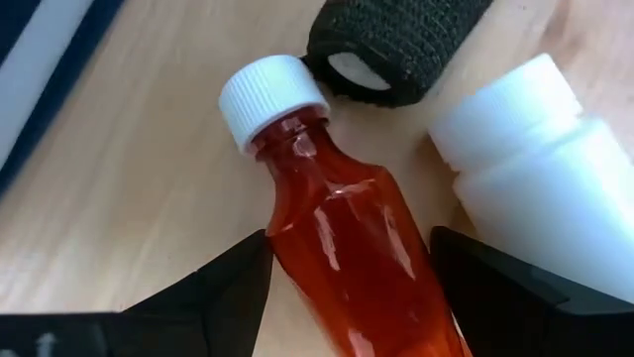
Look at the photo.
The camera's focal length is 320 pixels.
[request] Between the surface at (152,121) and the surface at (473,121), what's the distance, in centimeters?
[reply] 10.6cm
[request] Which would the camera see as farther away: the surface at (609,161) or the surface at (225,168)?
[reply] the surface at (225,168)
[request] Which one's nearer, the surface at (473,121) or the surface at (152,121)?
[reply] the surface at (473,121)
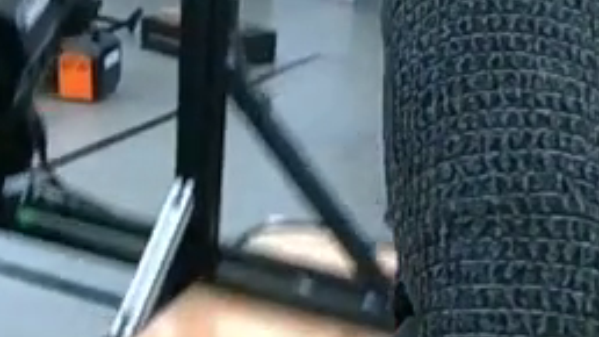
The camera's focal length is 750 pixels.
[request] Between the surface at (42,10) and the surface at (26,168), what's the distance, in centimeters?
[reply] 16.7cm
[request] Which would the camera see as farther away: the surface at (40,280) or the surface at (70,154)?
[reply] the surface at (70,154)
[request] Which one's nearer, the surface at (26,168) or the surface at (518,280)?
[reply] the surface at (518,280)
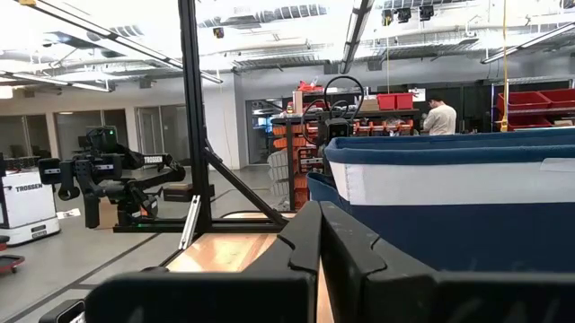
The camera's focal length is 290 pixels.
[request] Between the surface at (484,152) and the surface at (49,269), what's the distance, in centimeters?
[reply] 343.9cm
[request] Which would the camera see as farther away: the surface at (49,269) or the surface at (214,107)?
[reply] the surface at (214,107)
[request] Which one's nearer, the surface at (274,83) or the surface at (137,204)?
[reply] the surface at (137,204)
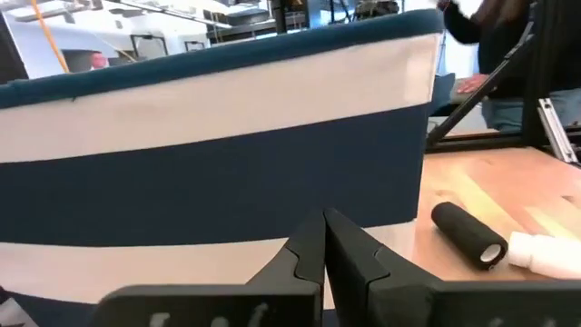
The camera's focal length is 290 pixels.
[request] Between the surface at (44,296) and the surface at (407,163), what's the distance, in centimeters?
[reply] 30.9cm
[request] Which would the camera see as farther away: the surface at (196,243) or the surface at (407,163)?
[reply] the surface at (196,243)
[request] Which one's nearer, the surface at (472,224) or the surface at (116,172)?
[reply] the surface at (116,172)
